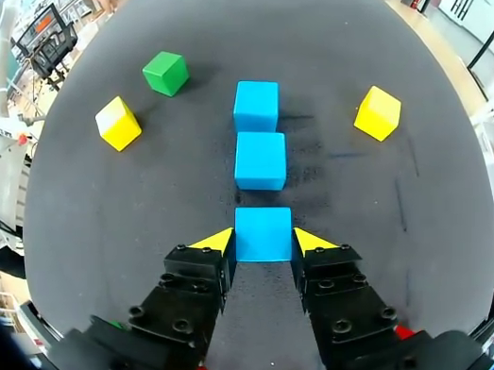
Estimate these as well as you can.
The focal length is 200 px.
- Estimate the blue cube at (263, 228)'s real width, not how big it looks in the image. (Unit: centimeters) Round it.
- 3 cm.
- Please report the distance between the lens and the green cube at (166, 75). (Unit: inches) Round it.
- 6 in.
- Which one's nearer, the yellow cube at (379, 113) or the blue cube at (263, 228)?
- The blue cube.
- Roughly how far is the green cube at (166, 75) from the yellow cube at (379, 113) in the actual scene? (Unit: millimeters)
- 182 mm.
